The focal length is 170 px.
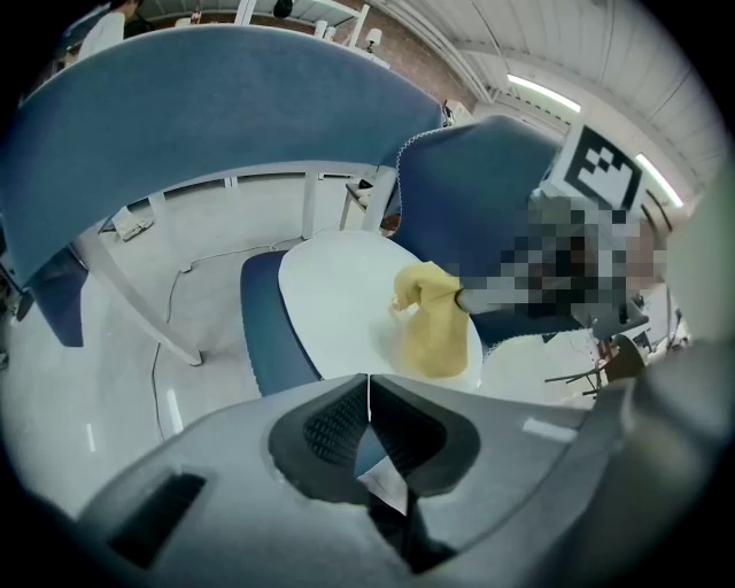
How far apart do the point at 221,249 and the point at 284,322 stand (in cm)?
96.2

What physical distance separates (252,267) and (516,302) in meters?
0.383

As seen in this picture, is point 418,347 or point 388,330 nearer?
point 418,347

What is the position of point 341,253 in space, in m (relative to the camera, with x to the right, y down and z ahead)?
(-0.054, -0.079, 0.350)

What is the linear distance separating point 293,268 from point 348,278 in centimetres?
10.0

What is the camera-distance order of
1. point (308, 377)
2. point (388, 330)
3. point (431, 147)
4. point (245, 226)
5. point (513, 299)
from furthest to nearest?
point (245, 226) → point (431, 147) → point (388, 330) → point (308, 377) → point (513, 299)

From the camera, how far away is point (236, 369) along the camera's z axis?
51.4 centimetres

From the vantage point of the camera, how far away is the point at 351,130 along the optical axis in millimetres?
240

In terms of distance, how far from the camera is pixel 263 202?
1.193 meters

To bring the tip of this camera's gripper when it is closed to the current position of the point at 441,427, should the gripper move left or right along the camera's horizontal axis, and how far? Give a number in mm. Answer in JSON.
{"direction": "right", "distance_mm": 20}

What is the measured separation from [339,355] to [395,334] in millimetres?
93

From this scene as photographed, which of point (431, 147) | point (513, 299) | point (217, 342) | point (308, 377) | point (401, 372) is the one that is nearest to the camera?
point (513, 299)

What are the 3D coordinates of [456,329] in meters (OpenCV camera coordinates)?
(0.096, 0.041, 0.175)

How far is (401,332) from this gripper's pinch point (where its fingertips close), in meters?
0.163

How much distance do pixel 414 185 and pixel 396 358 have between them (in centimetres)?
37.3

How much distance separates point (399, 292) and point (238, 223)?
1285mm

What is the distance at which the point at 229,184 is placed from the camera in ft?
4.074

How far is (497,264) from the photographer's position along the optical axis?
0.958ft

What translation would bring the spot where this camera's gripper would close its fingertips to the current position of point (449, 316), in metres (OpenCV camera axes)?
(0.079, -0.027, 0.064)

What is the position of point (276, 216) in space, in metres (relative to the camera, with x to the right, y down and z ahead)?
(-0.667, -0.545, 1.118)

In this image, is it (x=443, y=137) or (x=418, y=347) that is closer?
(x=418, y=347)

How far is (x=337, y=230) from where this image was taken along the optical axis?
120.2cm

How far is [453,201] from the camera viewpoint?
1.053 feet

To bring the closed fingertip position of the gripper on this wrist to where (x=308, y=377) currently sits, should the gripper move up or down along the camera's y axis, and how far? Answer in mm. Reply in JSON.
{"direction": "down", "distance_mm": 53}

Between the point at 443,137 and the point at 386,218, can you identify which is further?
the point at 386,218

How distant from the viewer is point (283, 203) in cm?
124.5

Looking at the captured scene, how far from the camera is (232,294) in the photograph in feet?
2.236
